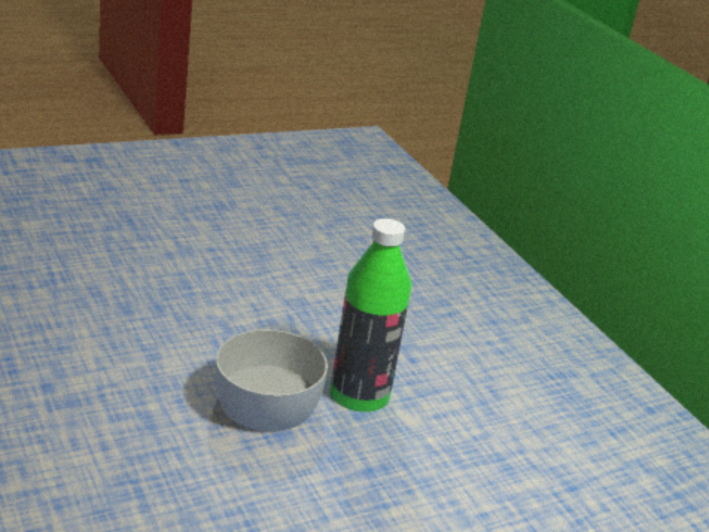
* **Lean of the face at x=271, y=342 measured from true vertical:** 3 deg
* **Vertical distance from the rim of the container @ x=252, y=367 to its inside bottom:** 4.1 centimetres
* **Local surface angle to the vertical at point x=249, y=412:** 8 deg
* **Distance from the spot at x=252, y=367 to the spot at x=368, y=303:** 16.5 centimetres
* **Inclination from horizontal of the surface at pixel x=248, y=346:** 86 deg
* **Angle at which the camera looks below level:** 30 deg
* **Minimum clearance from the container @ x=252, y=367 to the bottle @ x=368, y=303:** 1.2 centimetres
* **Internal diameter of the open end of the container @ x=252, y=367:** 10.5 centimetres
